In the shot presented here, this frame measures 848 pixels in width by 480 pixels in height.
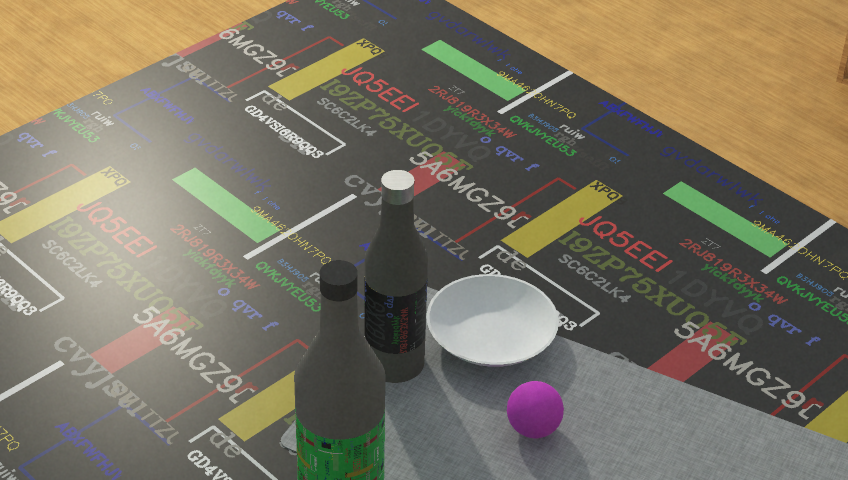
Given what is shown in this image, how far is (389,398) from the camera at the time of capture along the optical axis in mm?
1612

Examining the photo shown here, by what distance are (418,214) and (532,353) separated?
262 millimetres

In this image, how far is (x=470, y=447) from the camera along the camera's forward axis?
1.565 meters

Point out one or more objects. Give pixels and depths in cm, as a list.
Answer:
- ball (535, 409): 154.1 cm

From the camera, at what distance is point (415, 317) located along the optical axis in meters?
1.581

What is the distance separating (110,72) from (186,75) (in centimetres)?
117.7

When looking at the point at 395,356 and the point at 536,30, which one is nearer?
the point at 395,356

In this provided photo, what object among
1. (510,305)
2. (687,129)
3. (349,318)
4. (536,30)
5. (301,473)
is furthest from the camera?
(536,30)

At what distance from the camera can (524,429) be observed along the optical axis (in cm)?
155.0

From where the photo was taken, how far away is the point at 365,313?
1.598 meters

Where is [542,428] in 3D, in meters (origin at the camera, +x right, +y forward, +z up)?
(0.111, 1.546, -0.176)

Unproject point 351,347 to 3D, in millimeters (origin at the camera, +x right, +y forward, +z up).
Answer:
(-58, 1333, -87)

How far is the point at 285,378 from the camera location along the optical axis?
5.352 feet

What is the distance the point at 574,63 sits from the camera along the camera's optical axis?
10.554 feet

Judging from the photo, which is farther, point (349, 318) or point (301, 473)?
point (301, 473)

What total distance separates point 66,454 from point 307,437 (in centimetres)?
29.2

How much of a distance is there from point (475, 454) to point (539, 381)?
9.2cm

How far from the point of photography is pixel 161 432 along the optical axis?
1572mm
